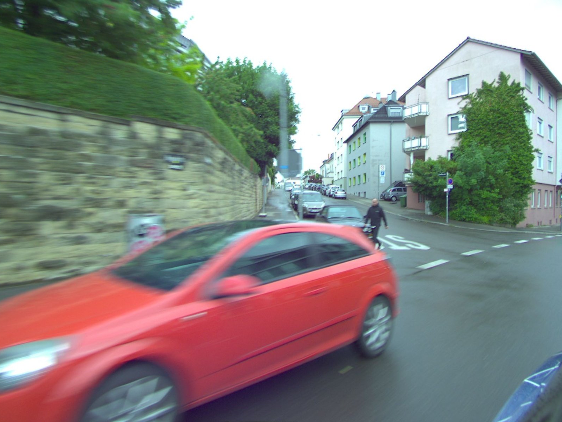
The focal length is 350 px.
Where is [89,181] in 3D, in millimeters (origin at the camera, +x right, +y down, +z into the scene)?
(-3530, -519, 6175)

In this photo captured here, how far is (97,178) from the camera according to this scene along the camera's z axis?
6271 millimetres

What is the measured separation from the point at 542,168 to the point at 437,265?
2806cm

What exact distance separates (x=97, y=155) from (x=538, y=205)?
34.0 meters

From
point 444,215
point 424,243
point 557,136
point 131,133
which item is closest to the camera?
point 131,133

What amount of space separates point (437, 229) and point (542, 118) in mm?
19503

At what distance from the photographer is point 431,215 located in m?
27.7

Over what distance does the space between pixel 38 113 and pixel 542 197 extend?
36706mm

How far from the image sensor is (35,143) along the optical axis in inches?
221

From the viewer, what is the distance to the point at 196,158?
7.74 metres

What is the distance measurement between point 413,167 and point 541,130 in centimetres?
1109

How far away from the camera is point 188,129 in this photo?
25.1ft

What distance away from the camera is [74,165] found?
19.7 feet

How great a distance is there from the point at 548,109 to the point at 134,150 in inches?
1440

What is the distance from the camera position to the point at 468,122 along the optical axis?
93.3 feet

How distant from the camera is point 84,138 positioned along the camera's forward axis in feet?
20.3

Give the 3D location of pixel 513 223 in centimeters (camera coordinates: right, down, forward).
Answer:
(1588, 84, 2525)

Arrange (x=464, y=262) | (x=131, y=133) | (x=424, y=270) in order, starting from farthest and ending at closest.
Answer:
(x=464, y=262) > (x=424, y=270) > (x=131, y=133)

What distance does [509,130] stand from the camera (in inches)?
1047

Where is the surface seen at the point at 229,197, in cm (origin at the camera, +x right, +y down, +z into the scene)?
(-175, -42, 1154)

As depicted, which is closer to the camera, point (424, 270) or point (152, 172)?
point (152, 172)

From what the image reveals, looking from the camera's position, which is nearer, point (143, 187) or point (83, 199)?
point (83, 199)
